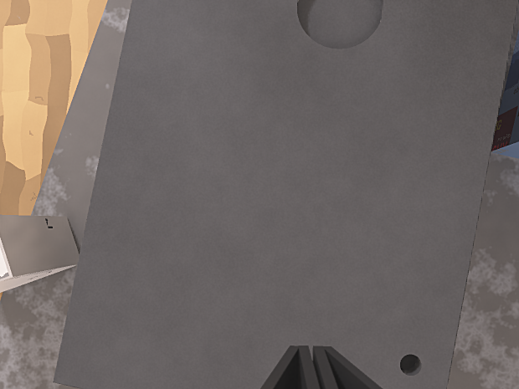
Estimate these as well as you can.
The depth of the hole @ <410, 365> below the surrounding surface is 0.8 centimetres.
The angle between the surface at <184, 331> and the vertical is 90°.
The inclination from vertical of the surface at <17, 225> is 0°.
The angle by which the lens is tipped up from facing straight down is 5°.
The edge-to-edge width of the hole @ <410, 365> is 0.8 centimetres.
